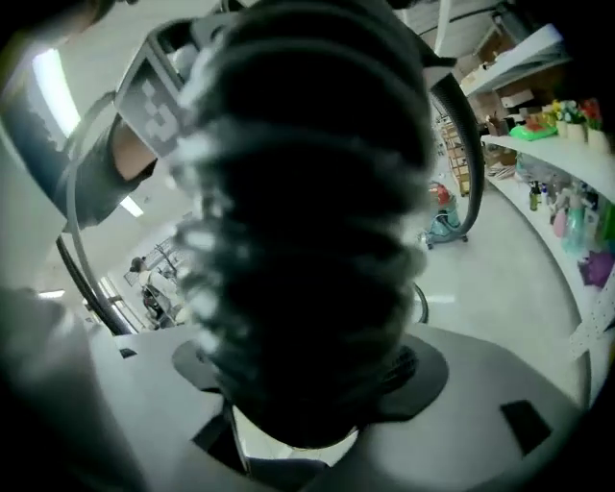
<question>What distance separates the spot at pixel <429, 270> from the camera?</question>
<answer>32.7 inches.</answer>
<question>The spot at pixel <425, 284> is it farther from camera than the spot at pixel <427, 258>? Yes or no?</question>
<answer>No.</answer>
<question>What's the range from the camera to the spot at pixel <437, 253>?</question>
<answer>34.6 inches.</answer>
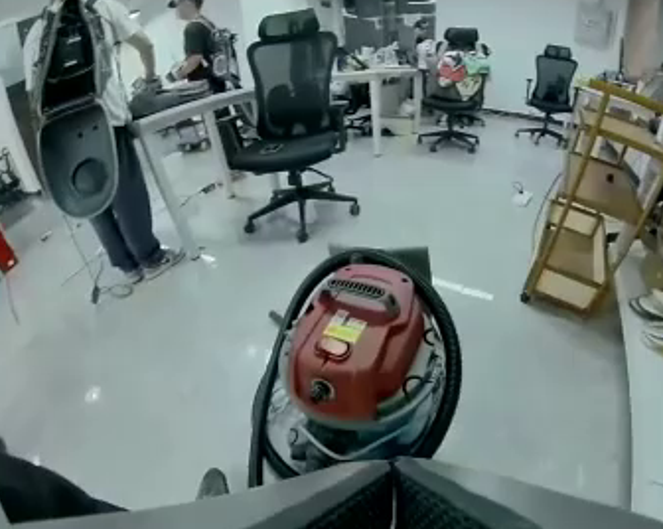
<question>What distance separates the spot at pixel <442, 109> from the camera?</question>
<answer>101.0 inches.</answer>
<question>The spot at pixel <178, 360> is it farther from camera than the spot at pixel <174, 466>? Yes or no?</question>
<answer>Yes.</answer>
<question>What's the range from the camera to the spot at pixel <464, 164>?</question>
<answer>92.4 inches.</answer>
